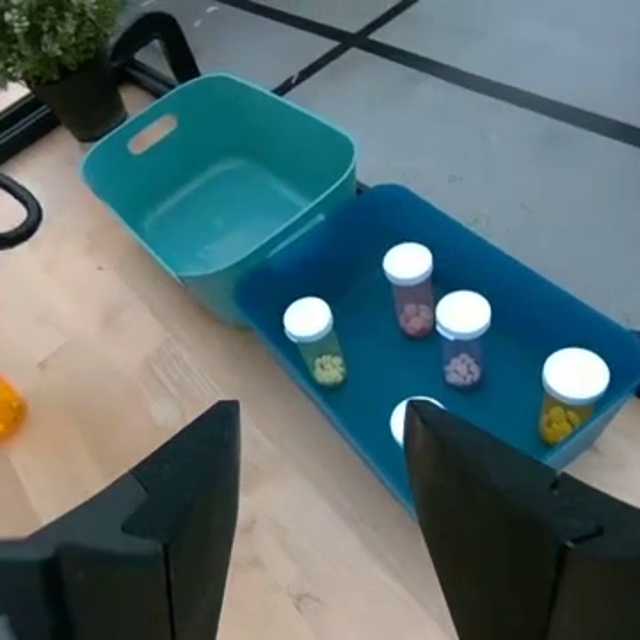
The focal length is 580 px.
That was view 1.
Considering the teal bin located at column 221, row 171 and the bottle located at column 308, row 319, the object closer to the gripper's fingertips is the bottle.
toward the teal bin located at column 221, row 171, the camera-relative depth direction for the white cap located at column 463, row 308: farther
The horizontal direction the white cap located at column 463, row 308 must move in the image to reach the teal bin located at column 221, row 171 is left.
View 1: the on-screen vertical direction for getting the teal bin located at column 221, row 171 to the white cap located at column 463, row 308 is down
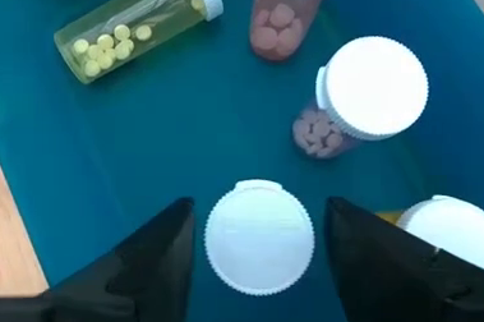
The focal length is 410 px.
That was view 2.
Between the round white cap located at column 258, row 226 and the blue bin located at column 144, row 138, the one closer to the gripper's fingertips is the round white cap.
